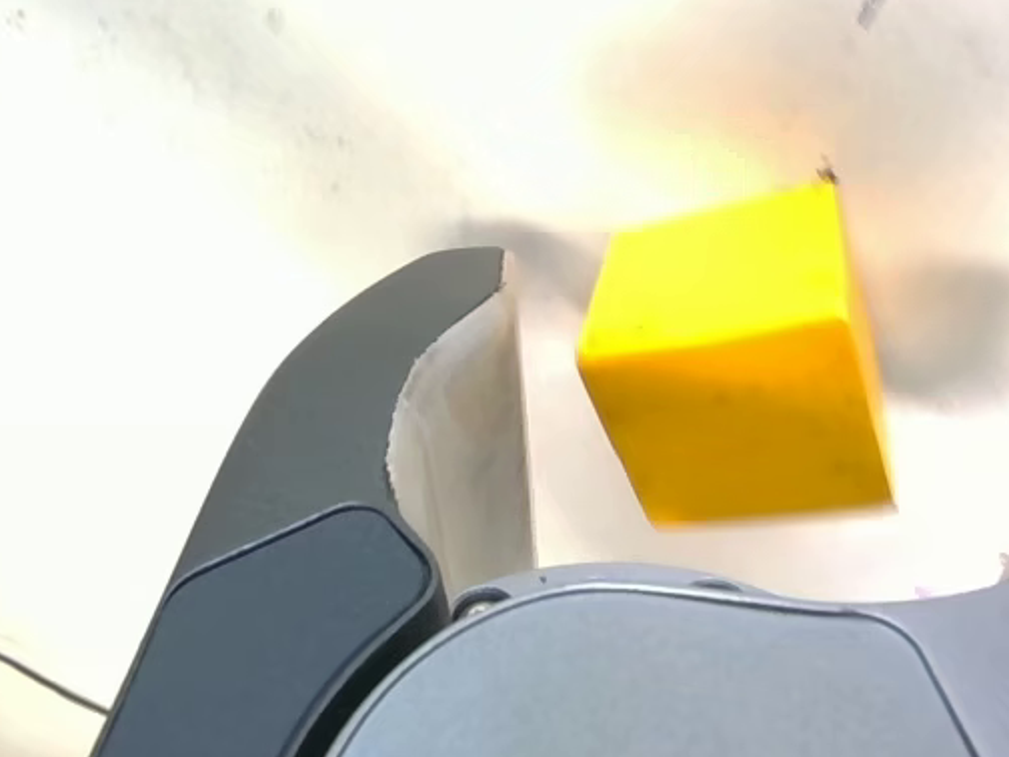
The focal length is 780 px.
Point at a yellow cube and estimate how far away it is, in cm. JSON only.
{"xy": [725, 353], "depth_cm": 11.3}
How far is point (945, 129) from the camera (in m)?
0.12
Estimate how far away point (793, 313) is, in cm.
10.8
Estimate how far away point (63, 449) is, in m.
0.26
